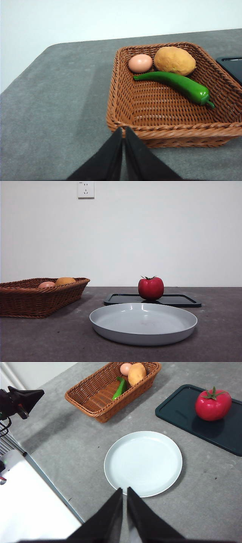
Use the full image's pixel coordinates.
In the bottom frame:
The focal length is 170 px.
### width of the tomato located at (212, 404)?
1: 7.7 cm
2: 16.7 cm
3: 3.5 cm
1: 7.7 cm

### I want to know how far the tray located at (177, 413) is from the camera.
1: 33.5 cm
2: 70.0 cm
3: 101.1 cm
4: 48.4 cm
4: 48.4 cm

